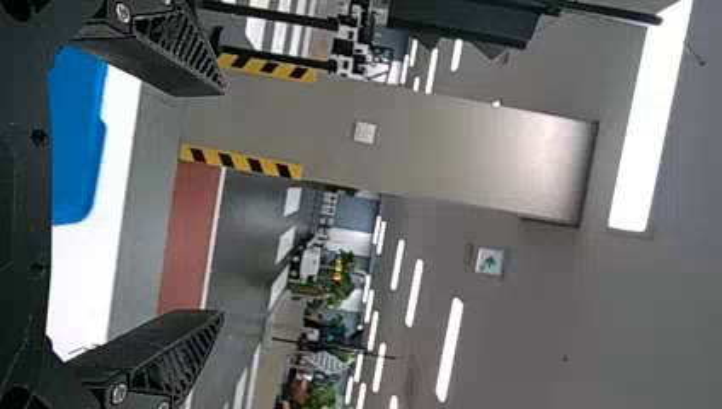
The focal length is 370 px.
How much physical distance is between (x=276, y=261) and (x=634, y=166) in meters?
4.922

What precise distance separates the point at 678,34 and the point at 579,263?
136.3cm

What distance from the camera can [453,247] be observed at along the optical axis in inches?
188.33

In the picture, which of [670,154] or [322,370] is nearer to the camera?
[670,154]

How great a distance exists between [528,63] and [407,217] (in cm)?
476.9

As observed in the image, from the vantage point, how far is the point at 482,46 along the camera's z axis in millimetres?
1975

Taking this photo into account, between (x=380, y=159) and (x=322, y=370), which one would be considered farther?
(x=322, y=370)

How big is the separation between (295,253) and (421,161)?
221.51 inches

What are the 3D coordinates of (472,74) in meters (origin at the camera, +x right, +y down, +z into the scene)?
(1.571, -1.826, 5.216)

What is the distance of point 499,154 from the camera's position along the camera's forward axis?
2.382 meters

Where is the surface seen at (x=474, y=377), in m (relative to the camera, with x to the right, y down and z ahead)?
(1.096, 1.708, 3.575)

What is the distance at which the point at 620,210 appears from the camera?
6.760 feet

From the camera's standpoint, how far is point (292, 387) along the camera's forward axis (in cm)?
730.9

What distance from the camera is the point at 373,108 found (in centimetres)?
235.6

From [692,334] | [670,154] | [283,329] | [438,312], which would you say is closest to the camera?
[692,334]

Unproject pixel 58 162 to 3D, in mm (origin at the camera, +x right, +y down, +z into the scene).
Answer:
(-346, -46, 417)

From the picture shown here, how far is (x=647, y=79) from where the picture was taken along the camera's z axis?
2.027 metres

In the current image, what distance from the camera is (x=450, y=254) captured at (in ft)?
15.840

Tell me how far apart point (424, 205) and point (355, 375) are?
381.3cm

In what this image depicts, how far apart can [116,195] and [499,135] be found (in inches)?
88.52

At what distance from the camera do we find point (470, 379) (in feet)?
11.981

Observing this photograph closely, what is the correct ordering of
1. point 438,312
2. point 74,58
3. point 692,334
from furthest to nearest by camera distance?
point 438,312, point 692,334, point 74,58

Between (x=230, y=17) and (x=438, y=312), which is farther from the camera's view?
(x=438, y=312)
